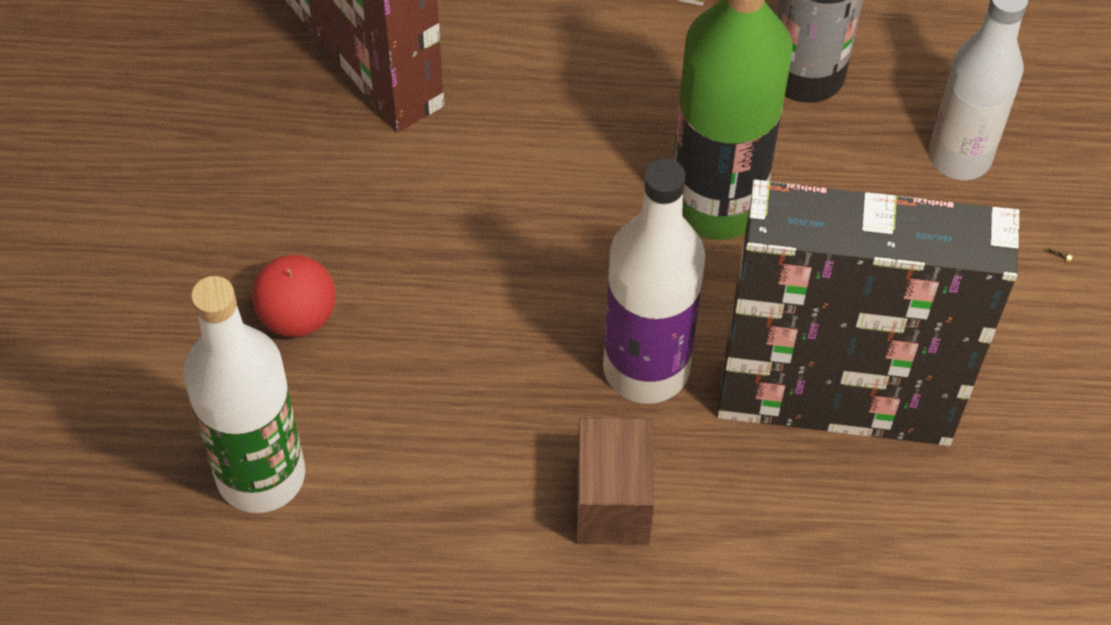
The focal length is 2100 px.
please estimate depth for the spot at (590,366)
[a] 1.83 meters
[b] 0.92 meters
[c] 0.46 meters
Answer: a
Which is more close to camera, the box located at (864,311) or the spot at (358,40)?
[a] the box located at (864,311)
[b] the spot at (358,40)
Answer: a
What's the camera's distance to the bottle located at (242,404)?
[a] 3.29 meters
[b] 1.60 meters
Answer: b
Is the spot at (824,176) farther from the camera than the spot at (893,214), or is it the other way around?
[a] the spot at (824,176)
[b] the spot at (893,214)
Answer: a
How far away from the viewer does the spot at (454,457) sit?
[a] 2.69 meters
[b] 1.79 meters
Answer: b
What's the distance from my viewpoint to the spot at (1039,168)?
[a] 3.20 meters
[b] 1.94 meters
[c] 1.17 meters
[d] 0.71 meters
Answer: b
